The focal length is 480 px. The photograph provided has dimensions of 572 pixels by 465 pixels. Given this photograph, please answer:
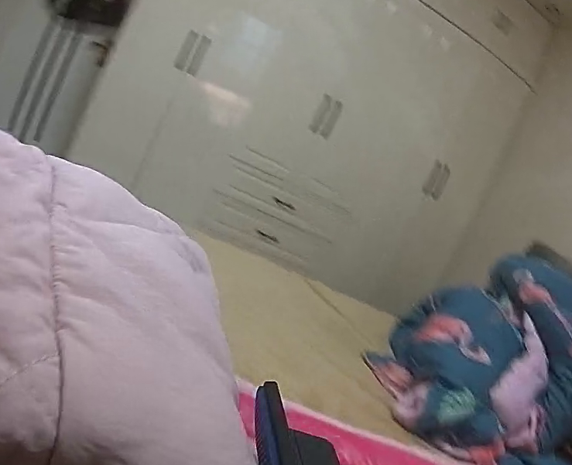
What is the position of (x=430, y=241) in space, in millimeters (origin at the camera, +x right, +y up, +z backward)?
(927, -44, -2956)

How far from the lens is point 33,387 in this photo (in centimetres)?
5.5

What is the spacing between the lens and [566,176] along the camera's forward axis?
2349 millimetres

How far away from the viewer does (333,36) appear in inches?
98.01

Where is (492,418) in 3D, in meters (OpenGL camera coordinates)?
(0.483, -0.403, -0.952)

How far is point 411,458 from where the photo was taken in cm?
79.2

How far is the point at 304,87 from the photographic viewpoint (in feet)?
8.321

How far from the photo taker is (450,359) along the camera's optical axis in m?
1.048

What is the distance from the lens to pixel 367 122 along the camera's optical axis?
2.661 metres

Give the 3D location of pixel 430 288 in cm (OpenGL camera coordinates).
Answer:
(96.4, -34.8, -304.8)

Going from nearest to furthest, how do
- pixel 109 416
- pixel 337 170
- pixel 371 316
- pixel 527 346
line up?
pixel 109 416, pixel 527 346, pixel 371 316, pixel 337 170

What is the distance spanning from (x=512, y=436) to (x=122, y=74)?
2.324 metres

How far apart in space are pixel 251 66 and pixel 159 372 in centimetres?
254.7

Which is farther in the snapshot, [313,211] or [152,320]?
[313,211]

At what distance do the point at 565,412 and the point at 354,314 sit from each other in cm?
81.1

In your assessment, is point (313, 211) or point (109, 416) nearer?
point (109, 416)

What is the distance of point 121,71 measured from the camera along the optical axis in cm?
229.7

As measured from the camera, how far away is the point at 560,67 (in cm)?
264.4

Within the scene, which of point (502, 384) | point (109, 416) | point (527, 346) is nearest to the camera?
point (109, 416)

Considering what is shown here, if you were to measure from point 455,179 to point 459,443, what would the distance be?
222.1 centimetres

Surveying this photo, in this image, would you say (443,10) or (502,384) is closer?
(502,384)

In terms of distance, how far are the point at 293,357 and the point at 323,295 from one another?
0.650 m

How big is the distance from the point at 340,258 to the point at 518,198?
1172 millimetres
